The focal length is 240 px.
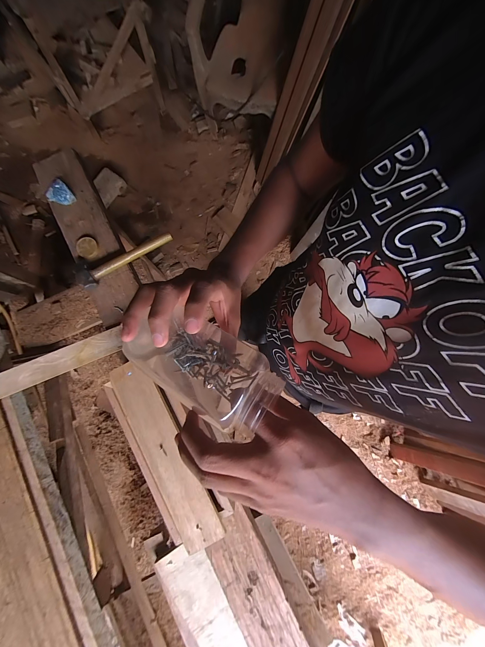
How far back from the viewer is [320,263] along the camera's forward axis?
27.4cm

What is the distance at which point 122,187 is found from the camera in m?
1.402

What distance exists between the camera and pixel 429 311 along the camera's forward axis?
0.183 metres

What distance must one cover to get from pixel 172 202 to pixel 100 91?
0.577 m

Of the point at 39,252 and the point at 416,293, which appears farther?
the point at 39,252

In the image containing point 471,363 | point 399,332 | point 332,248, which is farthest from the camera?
point 332,248

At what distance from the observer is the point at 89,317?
37.30 inches

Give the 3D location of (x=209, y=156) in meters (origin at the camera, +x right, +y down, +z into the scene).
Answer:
(-0.210, -1.063, 1.525)

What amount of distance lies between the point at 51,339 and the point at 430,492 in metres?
1.950

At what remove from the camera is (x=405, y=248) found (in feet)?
0.604

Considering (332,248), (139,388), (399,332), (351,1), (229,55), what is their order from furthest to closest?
(229,55), (351,1), (139,388), (332,248), (399,332)

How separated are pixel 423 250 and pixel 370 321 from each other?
7.7 centimetres

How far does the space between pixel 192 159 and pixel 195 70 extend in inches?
17.22

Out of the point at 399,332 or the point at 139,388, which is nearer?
the point at 399,332

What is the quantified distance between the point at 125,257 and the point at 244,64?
1.295 m

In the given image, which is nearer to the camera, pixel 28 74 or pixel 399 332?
pixel 399 332

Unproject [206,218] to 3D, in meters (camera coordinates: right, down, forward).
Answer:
(-0.227, -0.653, 1.494)

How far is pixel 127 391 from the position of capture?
0.554 meters

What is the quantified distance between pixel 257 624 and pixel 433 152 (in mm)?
1004

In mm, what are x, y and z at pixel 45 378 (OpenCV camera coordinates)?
(-548, 152, 665)

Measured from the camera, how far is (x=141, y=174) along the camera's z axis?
147.1 cm

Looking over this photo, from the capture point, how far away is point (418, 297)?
187 mm

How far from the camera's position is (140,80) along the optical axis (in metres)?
1.311
